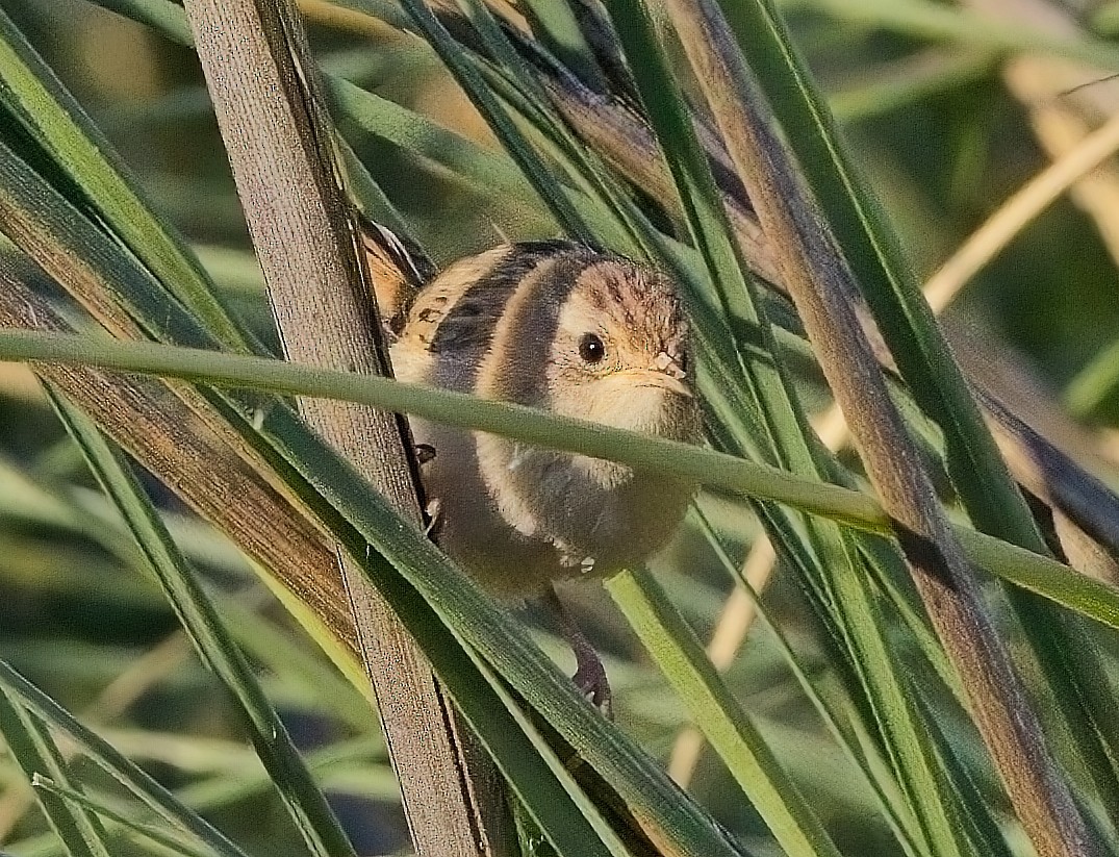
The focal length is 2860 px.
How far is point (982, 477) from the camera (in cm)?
30.2
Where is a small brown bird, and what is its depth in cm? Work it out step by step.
Location: (567, 372)
Endpoints: (537, 244), (594, 701)
Span in the image = √((594 - 537)² + (701 - 244)²) = 461 px
Real span ≈ 6.5 cm
Distance = focal length · real span / span in the image = 2860 · 6.5 / 461 = 40.3 cm
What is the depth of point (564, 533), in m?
0.391
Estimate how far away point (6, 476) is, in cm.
48.0
